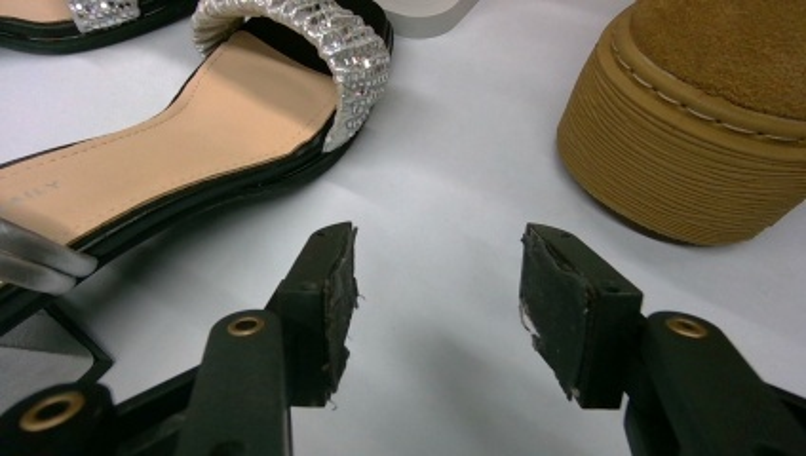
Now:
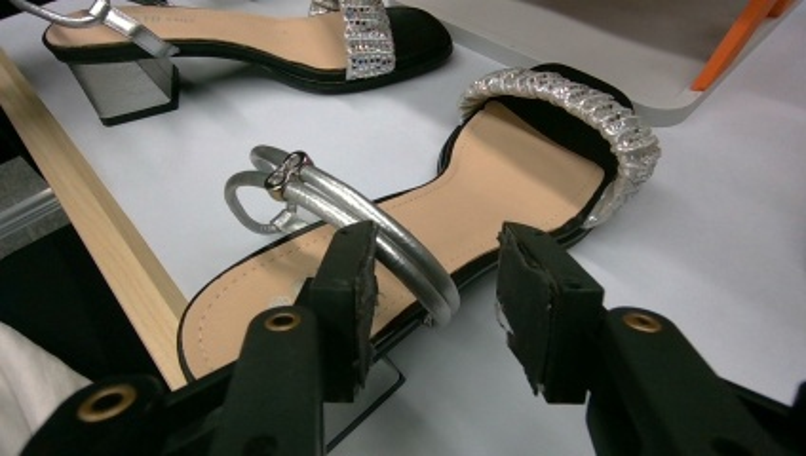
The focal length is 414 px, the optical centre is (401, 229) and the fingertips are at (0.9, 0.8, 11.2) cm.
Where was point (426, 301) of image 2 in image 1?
[17, 275]
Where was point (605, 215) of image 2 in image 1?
[339, 133]
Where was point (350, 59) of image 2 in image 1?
[72, 5]
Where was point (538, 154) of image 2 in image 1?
[281, 80]
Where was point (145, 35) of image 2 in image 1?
out of view
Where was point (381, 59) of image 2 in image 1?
[115, 3]
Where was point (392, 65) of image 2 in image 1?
[135, 9]
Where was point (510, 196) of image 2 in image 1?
[238, 130]
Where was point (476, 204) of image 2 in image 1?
[186, 142]
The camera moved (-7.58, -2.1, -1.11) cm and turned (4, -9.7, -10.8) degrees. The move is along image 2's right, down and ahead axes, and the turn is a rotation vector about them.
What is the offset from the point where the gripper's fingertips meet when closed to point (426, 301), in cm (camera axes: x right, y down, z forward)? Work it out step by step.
Match in image 1: (17, 275)
Lens distortion: too large to triangulate
Depth ~ 9.4 cm
Right of the camera = (x - centre x) * depth / focal length = (426 - 401) * 9.4 / 414 = 0.6 cm
Down from the camera = (y - centre y) * depth / focal length = (301 - 229) * 9.4 / 414 = 1.6 cm
From the fingertips = (right, down, depth) - fingertips = (0.6, 1.6, 9.4) - (0.9, 0.8, 11.2) = (-0.3, 0.8, -1.8) cm
If I closed now, would that point be between the fingertips? yes
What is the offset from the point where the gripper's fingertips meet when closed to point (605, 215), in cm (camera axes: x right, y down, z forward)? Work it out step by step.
Match in image 1: (339, 133)
Lens distortion: small
Without the rotation = (339, 133) rotated by (-4, 9.7, 10.8) degrees = (425, 160)
Parallax in x = 425 - 605 = -180 px
Pixels from centre = 425 - 401 = 24 px
Depth = (focal length * move right - pixels from centre * move ahead) / parallax = (414 * (-7.58) - 24 * (-1.11)) / (-180) = (-3138.12 - (-26.64)) / (-180) = -3111.48 / (-180) = 17.3 cm
Right of the camera = (x - centre x) * depth / focal length = (605 - 401) * 17.3 / 414 = 8.5 cm
Down from the camera = (y - centre y) * depth / focal length = (215 - 229) * 17.3 / 414 = -0.6 cm
From the fingertips = (right, down, depth) - fingertips = (8.5, -0.6, 17.3) - (0.9, 0.8, 11.2) = (7.6, -1.4, 6.1) cm
If I closed now, would that point be between the fingertips? no
